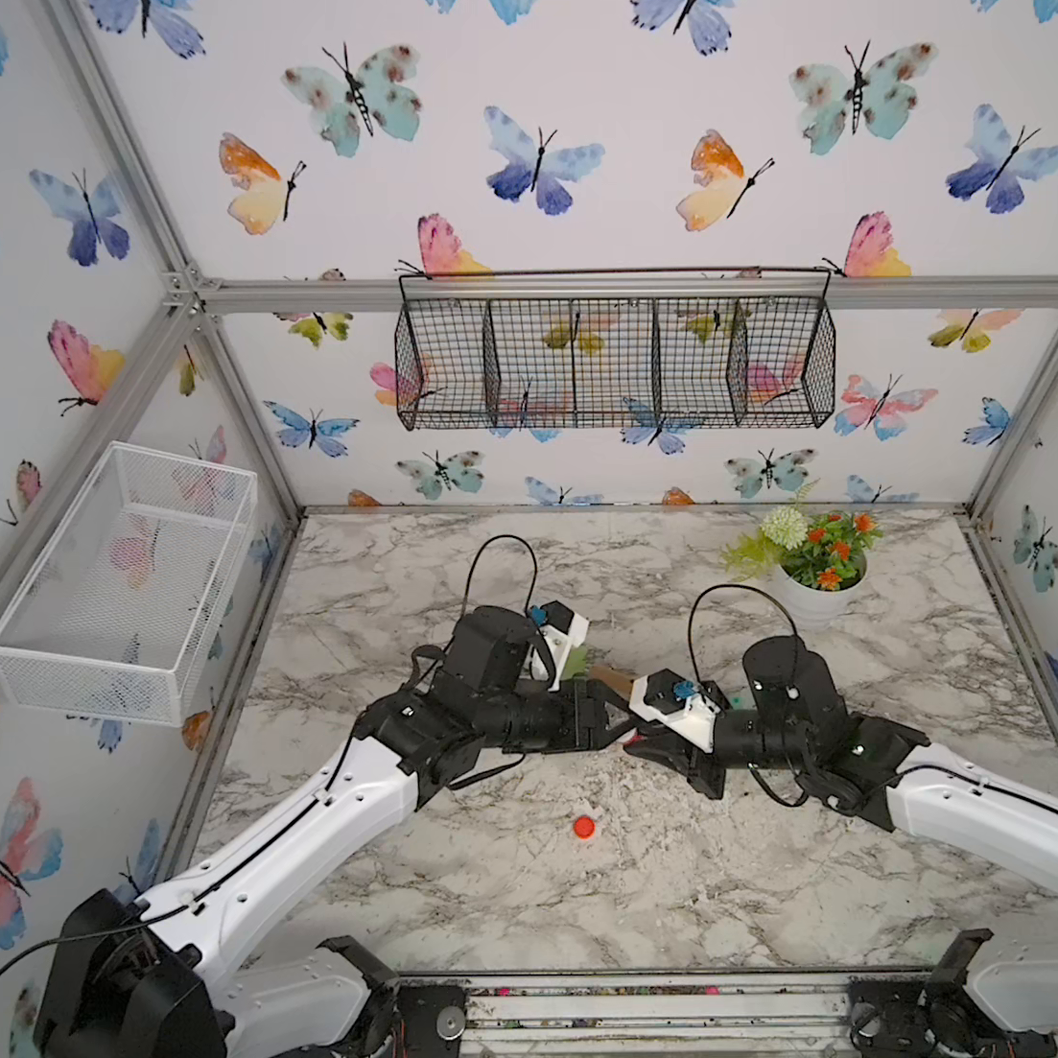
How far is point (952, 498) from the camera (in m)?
1.267
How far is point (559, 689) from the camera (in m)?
0.686
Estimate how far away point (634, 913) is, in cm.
82.8
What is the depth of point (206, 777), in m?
0.980
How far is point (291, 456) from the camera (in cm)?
118.1
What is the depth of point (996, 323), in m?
1.012
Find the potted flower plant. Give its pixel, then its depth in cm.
(813, 561), 99.5 cm
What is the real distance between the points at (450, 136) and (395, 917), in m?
0.898
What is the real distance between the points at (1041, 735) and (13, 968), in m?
1.081
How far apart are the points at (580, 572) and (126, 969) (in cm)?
79.2
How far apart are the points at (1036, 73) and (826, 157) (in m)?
0.220
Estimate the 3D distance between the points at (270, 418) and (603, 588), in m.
0.582
